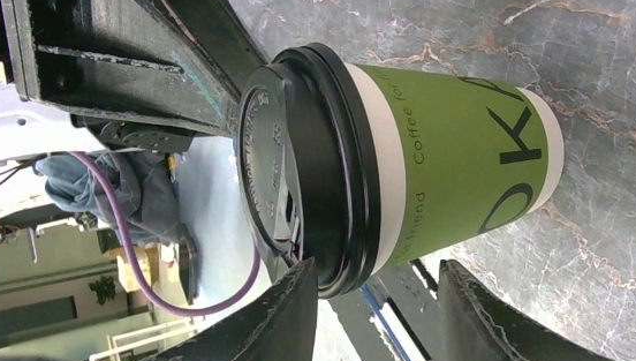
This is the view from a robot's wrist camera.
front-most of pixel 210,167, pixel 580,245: pixel 580,245
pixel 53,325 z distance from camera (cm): 554.8
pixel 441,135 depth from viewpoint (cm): 16.2
